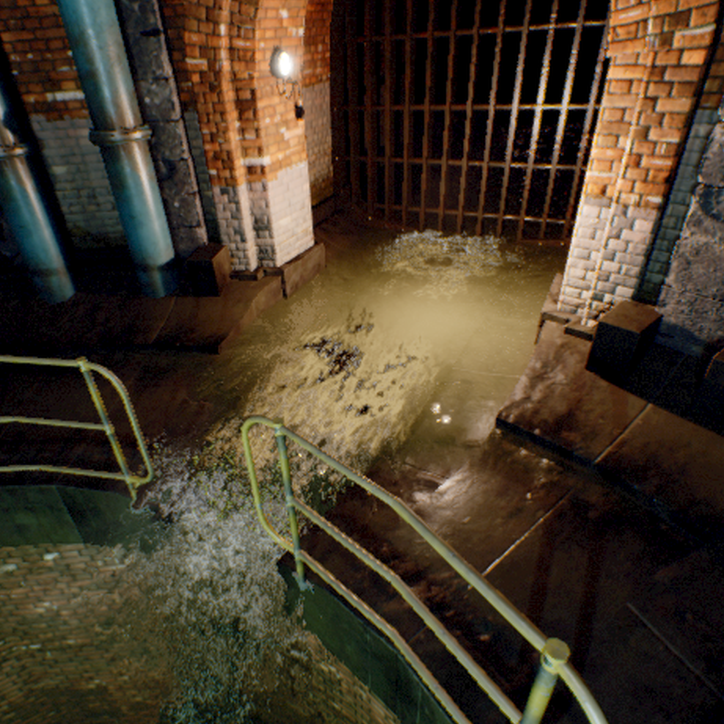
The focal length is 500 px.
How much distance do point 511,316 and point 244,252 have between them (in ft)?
10.7

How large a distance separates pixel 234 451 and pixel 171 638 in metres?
2.72

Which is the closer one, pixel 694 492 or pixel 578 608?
pixel 578 608

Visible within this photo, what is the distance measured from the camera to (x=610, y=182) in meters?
4.33

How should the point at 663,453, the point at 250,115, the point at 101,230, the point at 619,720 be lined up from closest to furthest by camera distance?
the point at 619,720 < the point at 663,453 < the point at 250,115 < the point at 101,230

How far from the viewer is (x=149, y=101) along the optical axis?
204 inches

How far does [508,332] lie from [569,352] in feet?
3.59

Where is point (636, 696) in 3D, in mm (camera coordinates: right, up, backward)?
(1355, -1666, -2553)

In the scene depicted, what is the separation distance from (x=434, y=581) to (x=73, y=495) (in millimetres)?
2786

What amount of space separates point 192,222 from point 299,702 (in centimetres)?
559

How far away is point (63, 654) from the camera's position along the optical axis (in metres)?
5.40

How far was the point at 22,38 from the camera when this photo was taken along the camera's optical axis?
5.00 metres

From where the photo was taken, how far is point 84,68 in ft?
15.4

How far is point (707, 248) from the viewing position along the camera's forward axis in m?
3.85

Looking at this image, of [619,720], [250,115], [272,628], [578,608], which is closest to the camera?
[619,720]

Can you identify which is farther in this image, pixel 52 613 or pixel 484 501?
pixel 52 613

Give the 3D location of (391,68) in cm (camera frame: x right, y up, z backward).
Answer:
(40, 416, -734)

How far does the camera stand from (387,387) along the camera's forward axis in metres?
5.06

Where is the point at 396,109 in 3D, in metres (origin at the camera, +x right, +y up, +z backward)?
(0.48, 3.69, -7.57)

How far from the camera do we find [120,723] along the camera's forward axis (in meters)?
6.40

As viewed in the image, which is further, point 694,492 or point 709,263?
point 709,263

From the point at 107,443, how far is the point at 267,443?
1.36 metres

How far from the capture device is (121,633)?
534cm
